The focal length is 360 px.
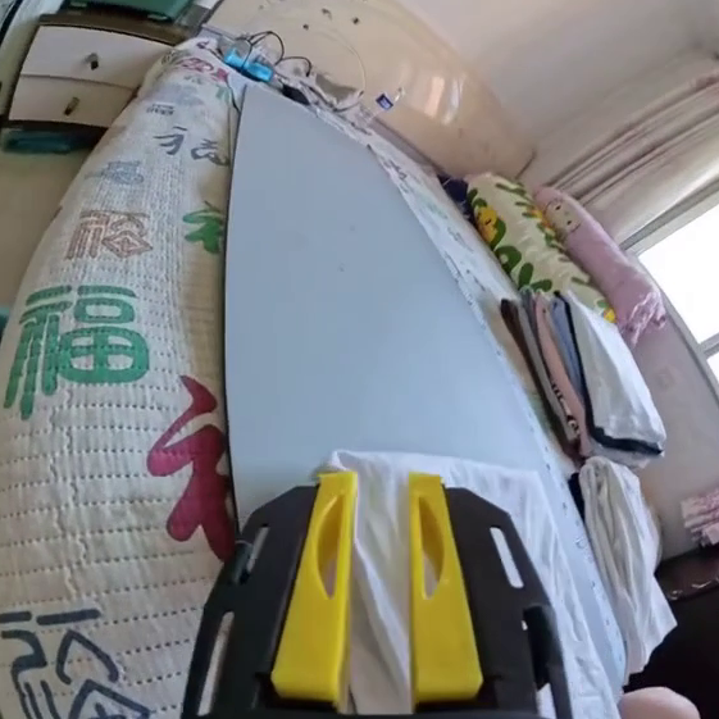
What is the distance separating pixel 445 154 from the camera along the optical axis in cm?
202.0

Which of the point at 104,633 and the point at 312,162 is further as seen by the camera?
the point at 312,162

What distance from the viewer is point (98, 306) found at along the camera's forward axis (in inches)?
8.33

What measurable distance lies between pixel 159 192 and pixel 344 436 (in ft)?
1.061

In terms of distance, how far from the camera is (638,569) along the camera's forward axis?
0.432 metres

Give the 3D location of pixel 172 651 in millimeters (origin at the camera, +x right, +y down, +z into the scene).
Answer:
(-86, 118, 108)

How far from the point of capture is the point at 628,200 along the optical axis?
1.591 m

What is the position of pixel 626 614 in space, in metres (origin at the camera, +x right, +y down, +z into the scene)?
(0.437, 0.376, 0.373)

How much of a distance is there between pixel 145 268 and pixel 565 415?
702 mm

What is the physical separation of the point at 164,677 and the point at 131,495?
0.286ft

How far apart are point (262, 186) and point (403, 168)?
3.614 ft

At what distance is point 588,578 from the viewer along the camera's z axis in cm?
35.9

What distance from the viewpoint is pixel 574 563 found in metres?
0.356

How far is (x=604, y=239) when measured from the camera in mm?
1396

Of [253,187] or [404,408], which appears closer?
[404,408]

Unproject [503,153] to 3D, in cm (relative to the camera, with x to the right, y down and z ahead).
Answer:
(87.1, -139.0, 209.7)

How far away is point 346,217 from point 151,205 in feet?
0.972

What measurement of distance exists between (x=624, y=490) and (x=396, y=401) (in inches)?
19.97

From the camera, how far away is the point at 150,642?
10.6 centimetres

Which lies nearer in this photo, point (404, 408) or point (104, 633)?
point (104, 633)

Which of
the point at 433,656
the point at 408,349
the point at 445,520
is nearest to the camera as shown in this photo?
the point at 433,656

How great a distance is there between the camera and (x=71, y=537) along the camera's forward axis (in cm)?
11.9

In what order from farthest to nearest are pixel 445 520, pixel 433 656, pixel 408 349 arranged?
1. pixel 408 349
2. pixel 445 520
3. pixel 433 656
